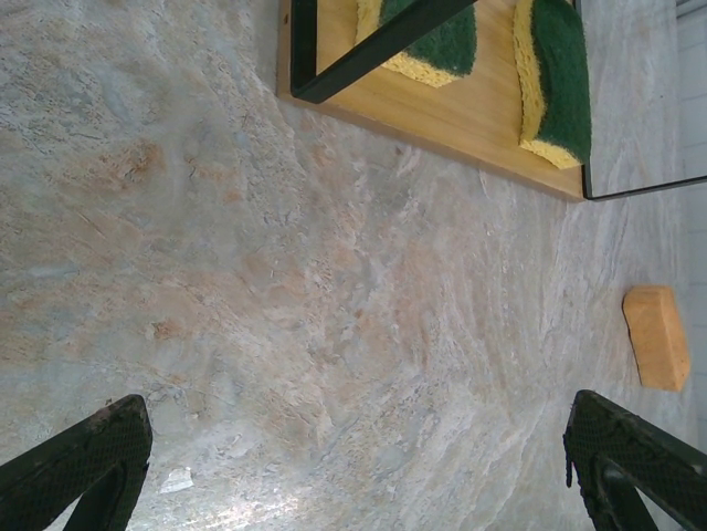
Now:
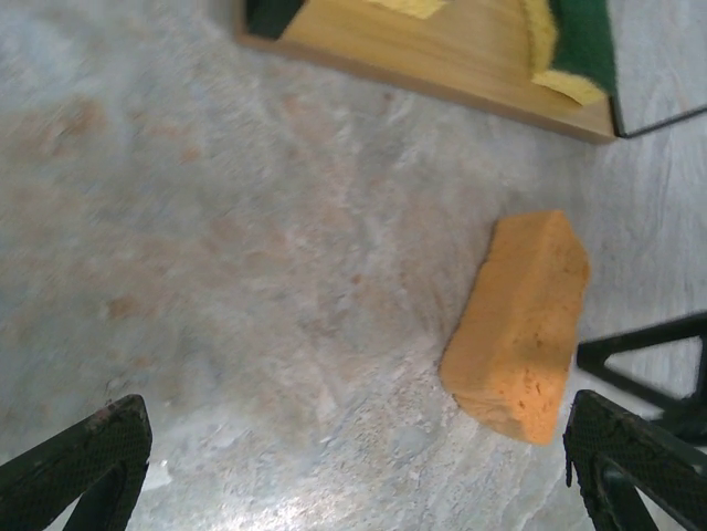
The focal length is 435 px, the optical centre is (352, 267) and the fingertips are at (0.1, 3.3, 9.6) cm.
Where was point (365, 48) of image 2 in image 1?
[386, 110]
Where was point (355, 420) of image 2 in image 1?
[346, 438]
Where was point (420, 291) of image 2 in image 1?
[410, 326]
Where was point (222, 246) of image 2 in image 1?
[252, 278]
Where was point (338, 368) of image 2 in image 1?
[337, 392]
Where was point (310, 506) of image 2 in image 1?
[304, 512]
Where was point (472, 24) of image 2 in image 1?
[475, 94]
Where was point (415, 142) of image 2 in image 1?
[418, 193]
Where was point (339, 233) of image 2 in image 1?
[348, 272]
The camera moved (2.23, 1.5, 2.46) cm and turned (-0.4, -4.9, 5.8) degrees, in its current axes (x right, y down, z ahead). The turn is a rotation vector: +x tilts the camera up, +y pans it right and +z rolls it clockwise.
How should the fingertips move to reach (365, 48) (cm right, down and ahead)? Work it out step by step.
In image 1: (386, 110)
Lens distortion: small
Corrected for the turn = (386, 110) rotated by (0.4, 4.9, -5.8) degrees = (407, 101)
Parallax in y = 101 - 48 = 53 px
Pixels from centre = 101 - 267 = -166 px
Depth = (focal length * move down - pixels from centre * move ahead) / parallax = (435 * 1.5 - (-166) * 2.46) / 53 = (652.5 - (-408.36)) / 53 = 1060.86 / 53 = 20.0 cm
Right of the camera = (x - centre x) * depth / focal length = (365 - 352) * 20.0 / 435 = 0.6 cm
Down from the camera = (y - centre y) * depth / focal length = (48 - 267) * 20.0 / 435 = -10.1 cm
From the fingertips = (right, down, depth) - fingertips = (0.6, -10.1, 20.0) - (0.1, 3.3, 9.6) = (0.5, -13.4, 10.4) cm
Between the fingers? no
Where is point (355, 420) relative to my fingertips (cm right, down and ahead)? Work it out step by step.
In image 1: (346, 438)
Lens distortion: small
Corrected for the turn = (346, 438) rotated by (0.4, 4.9, -5.8) degrees = (400, 433)
Parallax in x = 400 - 355 = 45 px
Pixels from centre = 400 - 352 = 48 px
Depth = (focal length * move right - pixels from centre * move ahead) / parallax = (435 * 2.23 - 48 * 2.46) / 45 = (970.05 - 118.08) / 45 = 851.97 / 45 = 18.9 cm
Right of the camera = (x - centre x) * depth / focal length = (355 - 352) * 18.9 / 435 = 0.1 cm
Down from the camera = (y - centre y) * depth / focal length = (420 - 267) * 18.9 / 435 = 6.6 cm
From the fingertips = (right, down, depth) - fingertips = (0.1, 6.6, 18.9) - (0.1, 3.3, 9.6) = (0.0, 3.3, 9.3) cm
Between the fingers? no
